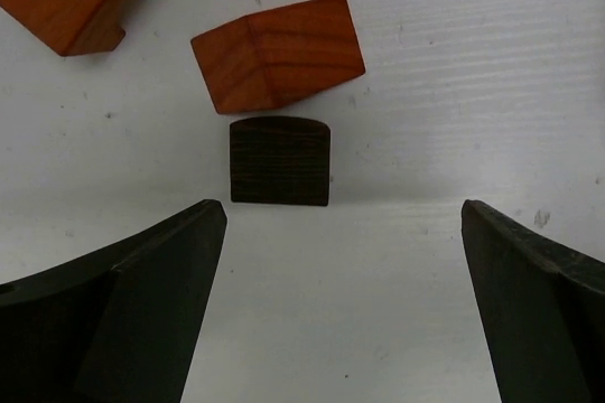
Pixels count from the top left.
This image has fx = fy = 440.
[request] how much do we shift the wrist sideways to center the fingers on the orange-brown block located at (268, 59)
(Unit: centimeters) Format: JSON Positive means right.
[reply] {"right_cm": -2.1}
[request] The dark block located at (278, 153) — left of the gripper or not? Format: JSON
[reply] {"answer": true}
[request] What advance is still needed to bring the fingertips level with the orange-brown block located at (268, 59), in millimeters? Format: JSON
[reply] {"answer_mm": 27}
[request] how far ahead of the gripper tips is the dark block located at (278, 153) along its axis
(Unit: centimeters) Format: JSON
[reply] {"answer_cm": 1.7}
